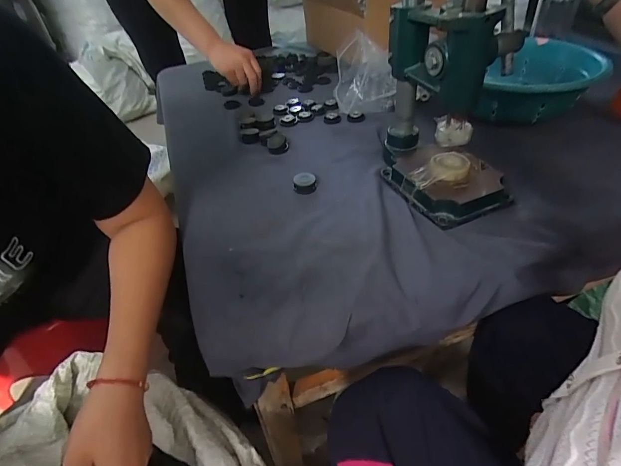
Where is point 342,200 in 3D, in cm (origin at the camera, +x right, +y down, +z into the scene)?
(4.4, -4.5, 52.6)

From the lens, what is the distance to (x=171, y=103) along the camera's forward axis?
85.5 centimetres

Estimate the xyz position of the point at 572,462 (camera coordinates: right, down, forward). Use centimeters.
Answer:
(15.9, 13.9, 23.1)

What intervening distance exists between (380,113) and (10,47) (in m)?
0.576

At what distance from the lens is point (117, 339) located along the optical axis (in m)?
0.370

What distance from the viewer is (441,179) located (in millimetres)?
483

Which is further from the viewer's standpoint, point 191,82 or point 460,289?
point 191,82

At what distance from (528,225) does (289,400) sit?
1.188ft

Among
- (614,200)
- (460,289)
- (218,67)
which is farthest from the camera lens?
(218,67)

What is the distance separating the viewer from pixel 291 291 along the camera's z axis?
409 mm

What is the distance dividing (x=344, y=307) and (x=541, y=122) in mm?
515

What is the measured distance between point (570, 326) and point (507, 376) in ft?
0.320

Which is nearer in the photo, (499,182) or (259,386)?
(259,386)

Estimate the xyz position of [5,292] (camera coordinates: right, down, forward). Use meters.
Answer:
(-0.380, 0.074, 0.474)

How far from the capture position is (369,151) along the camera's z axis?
624 mm

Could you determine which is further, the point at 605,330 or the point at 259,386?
the point at 259,386

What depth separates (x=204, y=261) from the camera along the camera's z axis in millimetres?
467

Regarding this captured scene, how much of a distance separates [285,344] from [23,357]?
26.08 inches

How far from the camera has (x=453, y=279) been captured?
1.347 feet

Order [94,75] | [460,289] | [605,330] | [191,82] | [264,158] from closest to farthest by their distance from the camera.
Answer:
[605,330] → [460,289] → [264,158] → [191,82] → [94,75]

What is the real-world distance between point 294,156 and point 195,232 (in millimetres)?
219

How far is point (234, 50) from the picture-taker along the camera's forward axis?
2.628 feet

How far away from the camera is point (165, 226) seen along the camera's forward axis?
478mm
